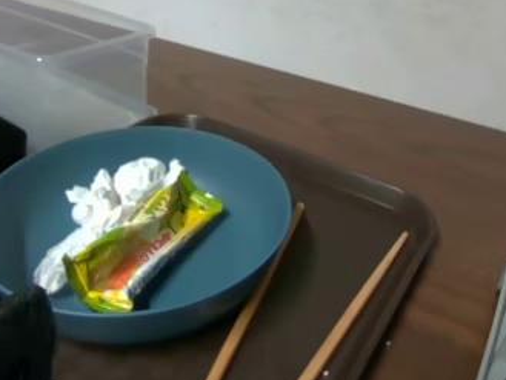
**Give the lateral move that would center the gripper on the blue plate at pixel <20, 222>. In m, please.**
0.185 meters to the left.

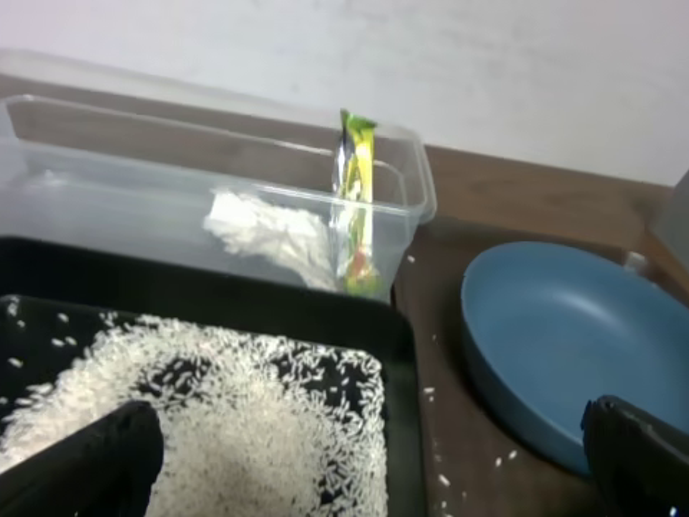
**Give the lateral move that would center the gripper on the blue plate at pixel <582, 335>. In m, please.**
0.170 meters to the right.

